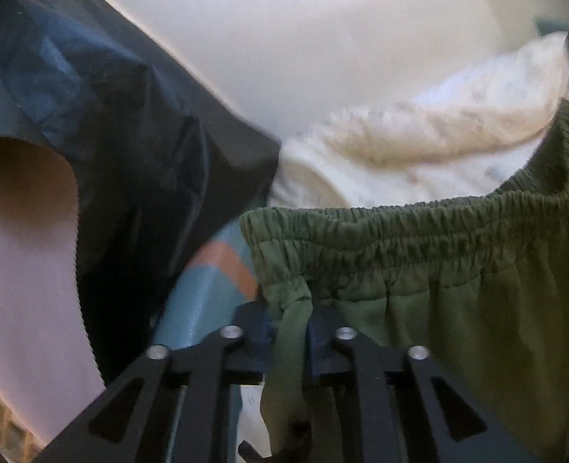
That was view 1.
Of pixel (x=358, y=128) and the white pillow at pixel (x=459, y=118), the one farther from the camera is pixel (x=358, y=128).
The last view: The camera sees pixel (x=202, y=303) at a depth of 30.3 cm.
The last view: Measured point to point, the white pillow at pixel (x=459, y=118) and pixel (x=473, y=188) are 17.5 cm apart.
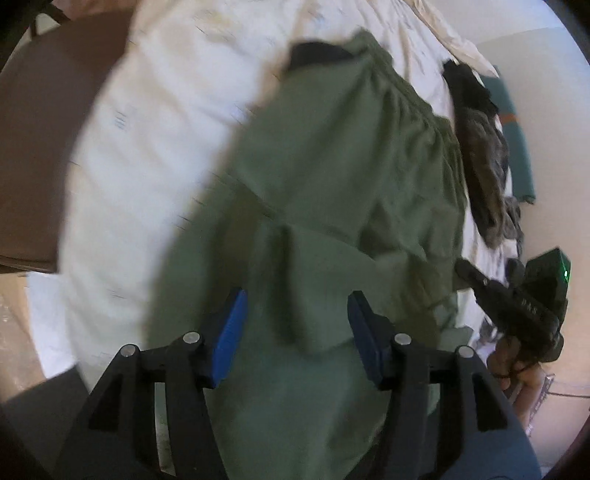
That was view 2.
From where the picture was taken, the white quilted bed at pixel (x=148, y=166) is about 12.2 cm away.
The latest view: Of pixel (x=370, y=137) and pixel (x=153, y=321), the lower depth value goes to pixel (x=153, y=321).
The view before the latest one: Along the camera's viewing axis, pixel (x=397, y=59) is 72.8 cm out.
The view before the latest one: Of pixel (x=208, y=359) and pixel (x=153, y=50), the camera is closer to pixel (x=208, y=359).
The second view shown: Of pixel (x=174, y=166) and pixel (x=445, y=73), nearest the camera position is pixel (x=174, y=166).
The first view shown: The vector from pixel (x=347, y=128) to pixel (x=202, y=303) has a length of 49.6 cm.
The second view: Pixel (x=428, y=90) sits 34.6 cm from the camera.
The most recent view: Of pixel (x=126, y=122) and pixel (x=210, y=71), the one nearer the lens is pixel (x=126, y=122).
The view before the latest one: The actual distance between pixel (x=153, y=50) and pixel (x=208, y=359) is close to 82.3 cm.
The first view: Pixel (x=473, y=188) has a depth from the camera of 32.3 cm.
